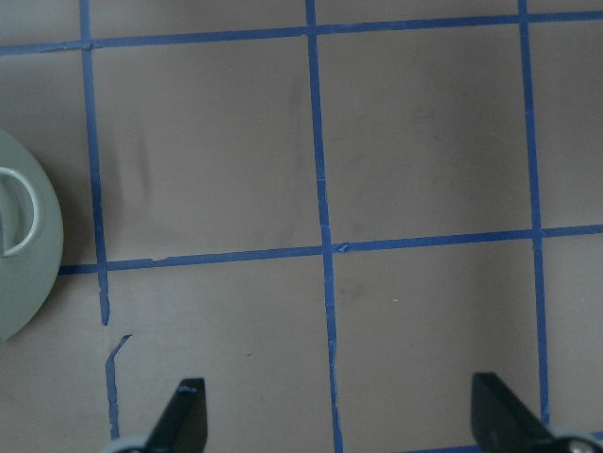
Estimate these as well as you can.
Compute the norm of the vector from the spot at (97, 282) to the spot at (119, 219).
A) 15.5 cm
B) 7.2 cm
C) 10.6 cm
B) 7.2 cm
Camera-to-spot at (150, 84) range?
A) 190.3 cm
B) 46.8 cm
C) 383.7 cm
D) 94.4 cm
B) 46.8 cm
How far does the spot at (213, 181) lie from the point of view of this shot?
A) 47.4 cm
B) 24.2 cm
A) 47.4 cm
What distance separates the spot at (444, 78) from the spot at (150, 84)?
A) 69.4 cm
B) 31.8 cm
B) 31.8 cm
